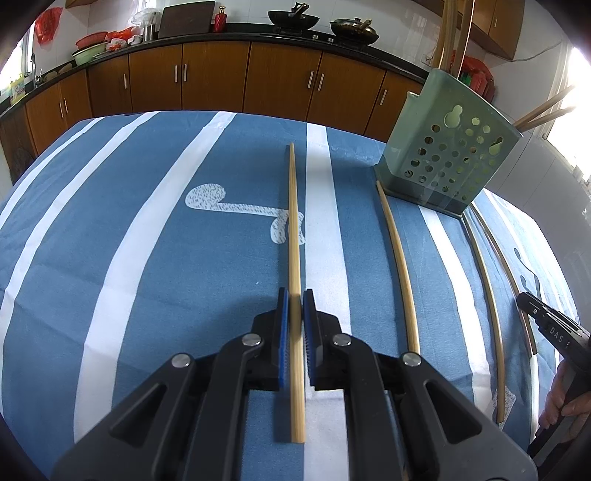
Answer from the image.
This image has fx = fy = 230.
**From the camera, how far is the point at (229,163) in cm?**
20.3 centimeters

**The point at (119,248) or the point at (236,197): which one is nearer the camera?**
the point at (119,248)

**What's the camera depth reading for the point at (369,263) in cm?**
15.9 centimeters

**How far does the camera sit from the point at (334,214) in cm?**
18.4 centimeters

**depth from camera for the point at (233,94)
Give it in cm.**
103.9 centimeters

